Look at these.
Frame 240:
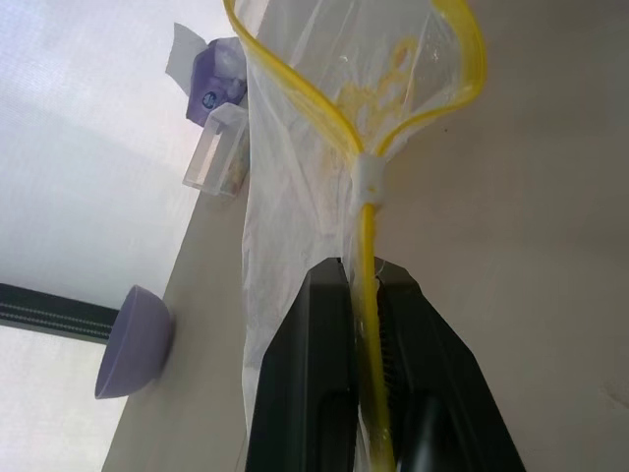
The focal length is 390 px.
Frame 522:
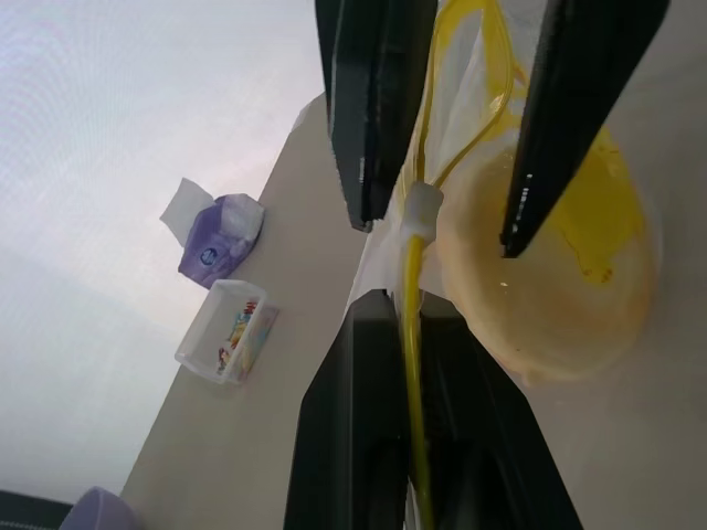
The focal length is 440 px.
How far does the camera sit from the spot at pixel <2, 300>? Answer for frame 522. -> 678mm
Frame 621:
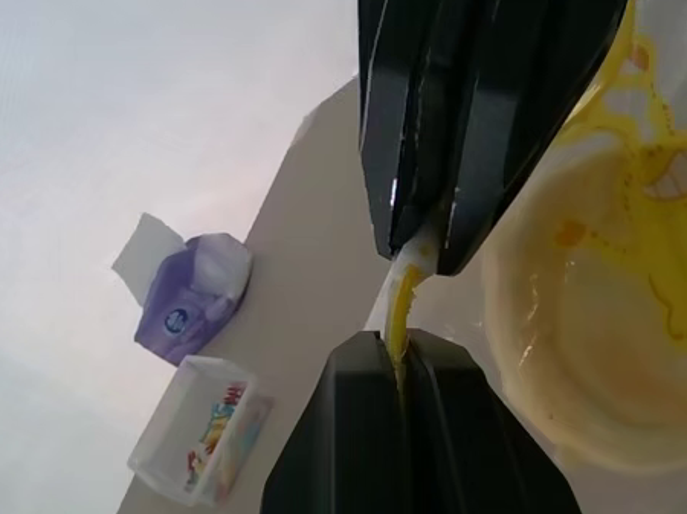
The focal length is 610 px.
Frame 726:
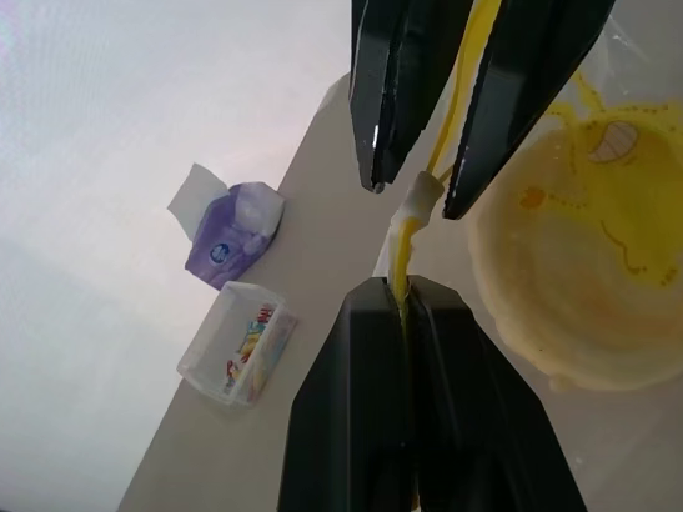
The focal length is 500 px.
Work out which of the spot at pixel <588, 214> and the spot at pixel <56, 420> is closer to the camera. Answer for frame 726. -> The spot at pixel <588, 214>
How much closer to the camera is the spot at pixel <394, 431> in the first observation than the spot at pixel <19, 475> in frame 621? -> 669mm
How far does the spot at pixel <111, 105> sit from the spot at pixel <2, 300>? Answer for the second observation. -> 367mm
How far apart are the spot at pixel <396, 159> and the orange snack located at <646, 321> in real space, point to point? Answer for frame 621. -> 90mm
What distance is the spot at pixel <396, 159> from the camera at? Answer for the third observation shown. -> 83mm
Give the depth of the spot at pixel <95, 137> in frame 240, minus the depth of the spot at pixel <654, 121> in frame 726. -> 605mm
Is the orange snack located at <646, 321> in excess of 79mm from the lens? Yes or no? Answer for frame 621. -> Yes
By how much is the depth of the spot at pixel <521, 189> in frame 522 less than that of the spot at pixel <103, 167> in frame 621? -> 757mm
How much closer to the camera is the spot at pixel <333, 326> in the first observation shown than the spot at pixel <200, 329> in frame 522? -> 459mm
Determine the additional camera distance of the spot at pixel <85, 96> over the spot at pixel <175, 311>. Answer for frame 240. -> 213mm
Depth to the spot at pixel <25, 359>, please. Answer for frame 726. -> 723mm
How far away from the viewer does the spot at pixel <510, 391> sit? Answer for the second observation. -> 65mm
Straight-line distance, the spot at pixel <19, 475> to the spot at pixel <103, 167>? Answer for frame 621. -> 419mm
